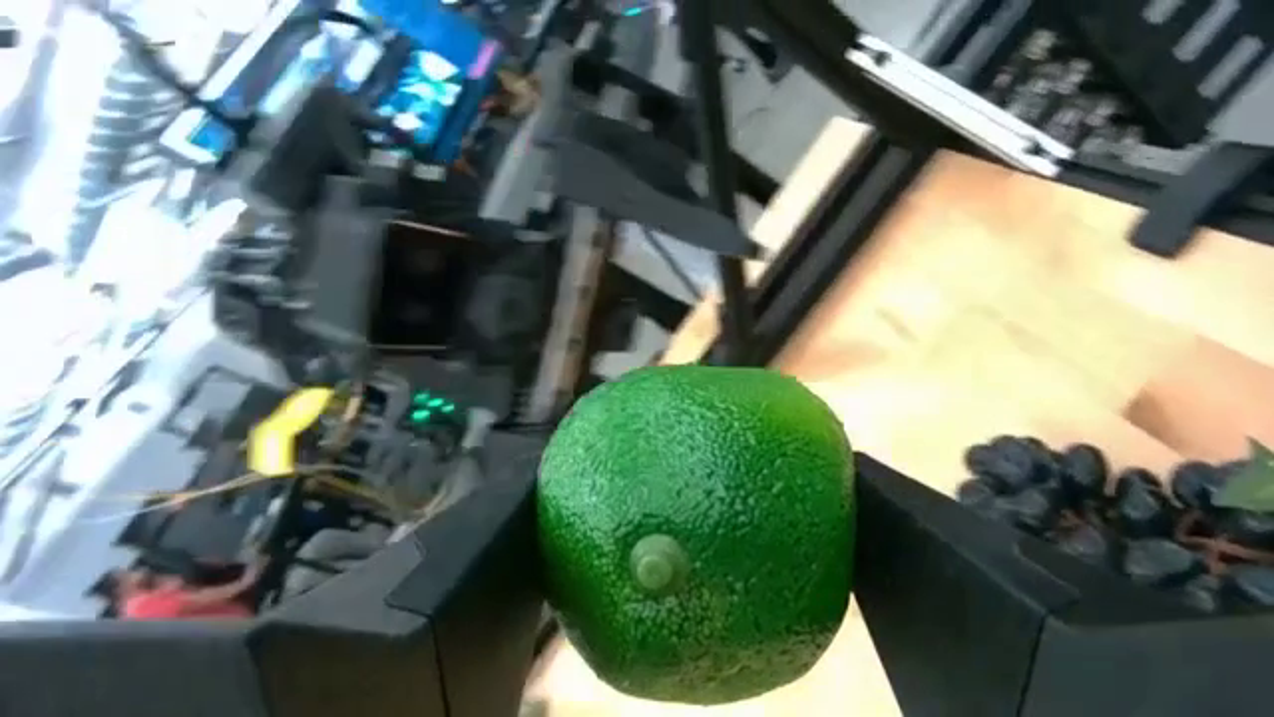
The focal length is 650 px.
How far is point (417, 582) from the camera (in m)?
0.062
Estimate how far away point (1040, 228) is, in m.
0.373
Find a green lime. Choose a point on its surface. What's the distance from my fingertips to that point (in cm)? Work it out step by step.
Where the fingertips would meet: pixel (701, 477), depth ≈ 11.0 cm
Green lime: pixel (695, 528), depth ≈ 8.2 cm
Forward = object depth - fingertip depth = 8.2 - 11.0 = -2.8 cm
Right of the fingertips ≈ -0.3 cm
Down from the fingertips ≈ 0.2 cm
Total distance = sqrt(forward^2 + right^2 + down^2) = sqrt((-2.8)^2 + (-0.3)^2 + 0.2^2) = 2.8 cm
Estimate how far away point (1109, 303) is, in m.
0.318
